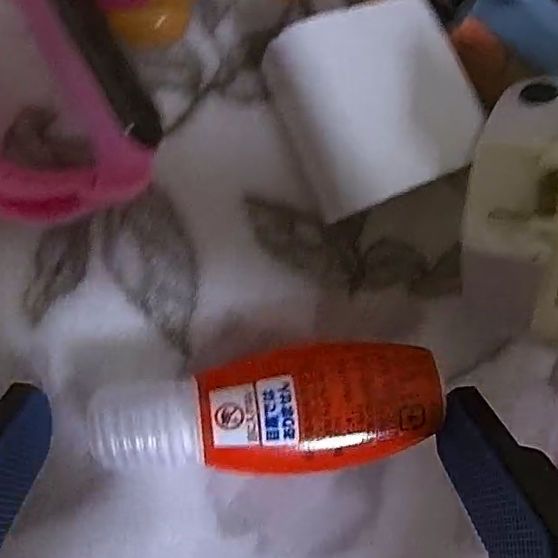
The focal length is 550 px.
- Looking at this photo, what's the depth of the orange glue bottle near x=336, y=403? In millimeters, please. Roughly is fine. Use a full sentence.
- From the lens, the orange glue bottle near x=336, y=403 is about 99 mm away.
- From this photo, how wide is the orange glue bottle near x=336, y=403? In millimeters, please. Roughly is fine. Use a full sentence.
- Edge to edge, the orange glue bottle near x=336, y=403 spans 24 mm.
